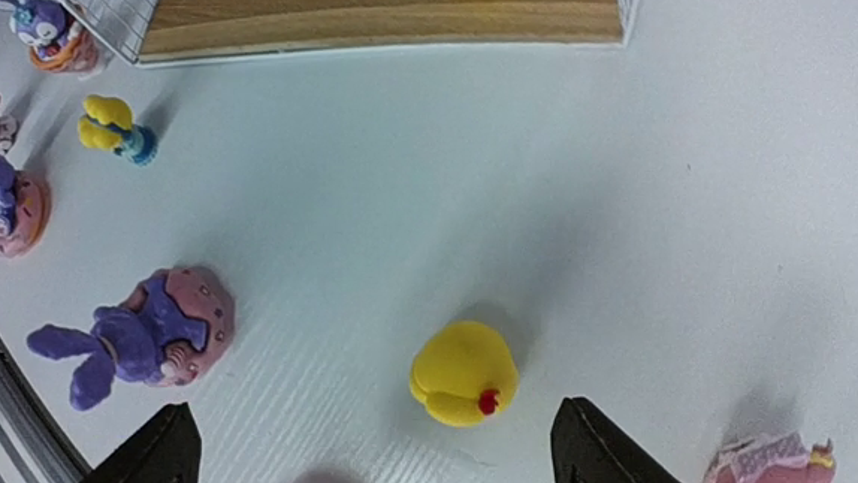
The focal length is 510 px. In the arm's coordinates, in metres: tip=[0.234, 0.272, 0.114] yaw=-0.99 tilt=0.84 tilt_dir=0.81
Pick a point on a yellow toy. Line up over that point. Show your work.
Yellow toy: pixel (464, 377)
Going straight down, the gripper lands at: (428, 401)
Gap right in the image ~ 0.012 m
Gap up in the image ~ 0.008 m
Image right, in the arm's axes = (cos(yaw), sin(yaw)) = (cos(-0.99), sin(-0.99)) = (0.549, -0.836)
Image up, in the arm's axes = (-sin(yaw), cos(yaw)) = (0.836, 0.549)
Move = gap right * image right + gap up * image up = 0.012 * (0.549, -0.836) + 0.008 * (0.836, 0.549) = (0.013, -0.006) m
Goal = tip + move = (0.234, 0.272) + (0.013, -0.006) = (0.247, 0.266) m
Length of the move = sqrt(0.013**2 + (-0.006)**2) = 0.014 m
Lined up already (within 0.02 m)? 0.014 < 0.02, so yes
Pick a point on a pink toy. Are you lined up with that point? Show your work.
Pink toy: pixel (766, 482)
Going straight down, the gripper lands at: (428, 401)
Gap right in the image ~ 0.120 m
Gap up in the image ~ -0.044 m
Image right, in the arm's axes = (cos(yaw), sin(yaw)) = (cos(-0.99), sin(-0.99)) = (0.549, -0.836)
Image up, in the arm's axes = (-sin(yaw), cos(yaw)) = (0.836, 0.549)
Move = gap right * image right + gap up * image up = 0.120 * (0.549, -0.836) + (-0.044) * (0.836, 0.549) = (0.029, -0.124) m
Goal = tip + move = (0.234, 0.272) + (0.029, -0.124) = (0.263, 0.148) m
Length of the move = sqrt(0.029**2 + (-0.124)**2) = 0.127 m
Lined up (within 0.02 m)? 0.127 >= 0.02, so no
